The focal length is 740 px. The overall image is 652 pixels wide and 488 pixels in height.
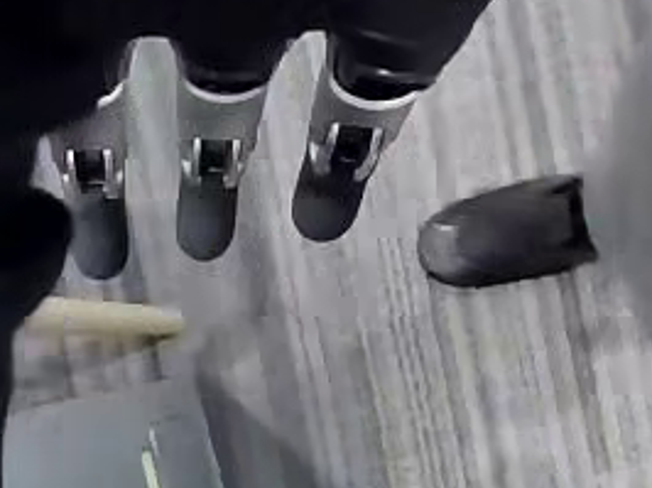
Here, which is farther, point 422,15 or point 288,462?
point 288,462

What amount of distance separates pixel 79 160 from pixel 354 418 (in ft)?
1.761

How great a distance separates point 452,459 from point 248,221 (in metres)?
0.262

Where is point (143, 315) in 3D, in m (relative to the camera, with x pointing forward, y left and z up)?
(0.616, 0.155, -0.060)

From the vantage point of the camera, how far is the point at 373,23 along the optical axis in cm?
11.5

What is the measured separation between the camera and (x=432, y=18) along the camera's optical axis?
11.6 centimetres

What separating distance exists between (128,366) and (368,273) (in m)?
0.234

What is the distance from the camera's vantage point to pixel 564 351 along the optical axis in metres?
0.609

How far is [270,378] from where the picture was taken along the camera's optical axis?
0.660m

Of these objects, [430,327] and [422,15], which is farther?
[430,327]

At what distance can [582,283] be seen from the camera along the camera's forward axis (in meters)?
0.607

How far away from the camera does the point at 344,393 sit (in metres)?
0.645

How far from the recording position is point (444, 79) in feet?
2.073

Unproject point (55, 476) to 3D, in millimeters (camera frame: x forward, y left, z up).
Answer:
(419, 162, -142)

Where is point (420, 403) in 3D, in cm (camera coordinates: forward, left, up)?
(63.1, -7.6, -13.2)

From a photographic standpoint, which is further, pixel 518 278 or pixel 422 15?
pixel 518 278

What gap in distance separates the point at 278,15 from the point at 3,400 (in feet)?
0.207

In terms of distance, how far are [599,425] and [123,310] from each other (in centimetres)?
37.4

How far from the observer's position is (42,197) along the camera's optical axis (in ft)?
0.191

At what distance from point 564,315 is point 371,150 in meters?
0.480

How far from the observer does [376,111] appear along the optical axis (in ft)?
0.491
